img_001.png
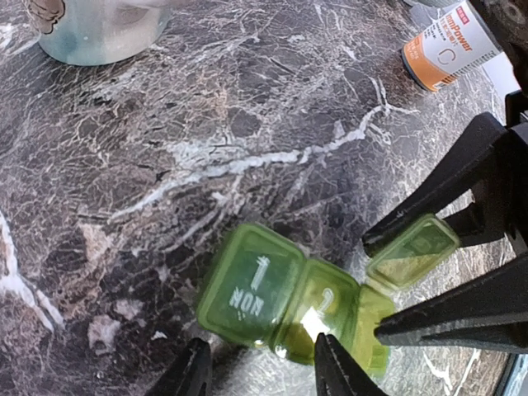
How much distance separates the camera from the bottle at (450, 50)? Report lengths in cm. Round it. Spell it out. Seventeen centimetres
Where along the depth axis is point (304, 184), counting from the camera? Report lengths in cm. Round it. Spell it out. Fourteen centimetres
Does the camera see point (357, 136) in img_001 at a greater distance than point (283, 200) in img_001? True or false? True
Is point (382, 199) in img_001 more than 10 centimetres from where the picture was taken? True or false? True
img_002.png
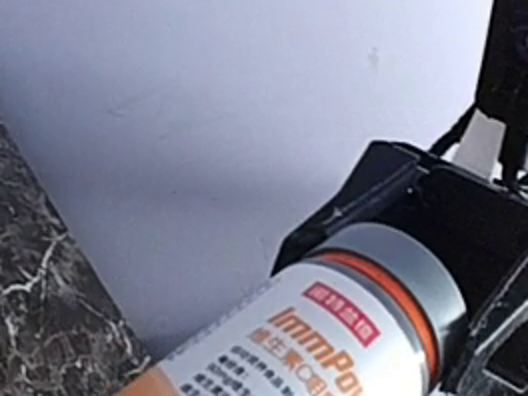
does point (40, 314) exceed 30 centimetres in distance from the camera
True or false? True
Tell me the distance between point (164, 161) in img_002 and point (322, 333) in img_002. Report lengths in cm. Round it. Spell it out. Sixty-six centimetres
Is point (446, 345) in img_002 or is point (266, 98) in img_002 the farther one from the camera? Point (266, 98) in img_002
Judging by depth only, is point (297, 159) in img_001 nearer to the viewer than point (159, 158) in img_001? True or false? False
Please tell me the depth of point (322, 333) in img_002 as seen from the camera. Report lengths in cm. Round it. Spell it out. Fifteen centimetres
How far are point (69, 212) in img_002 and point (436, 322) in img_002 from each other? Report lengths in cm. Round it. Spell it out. Seventy centimetres
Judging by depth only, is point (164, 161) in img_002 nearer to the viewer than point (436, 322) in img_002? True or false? False
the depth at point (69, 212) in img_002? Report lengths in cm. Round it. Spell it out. Eighty-one centimetres
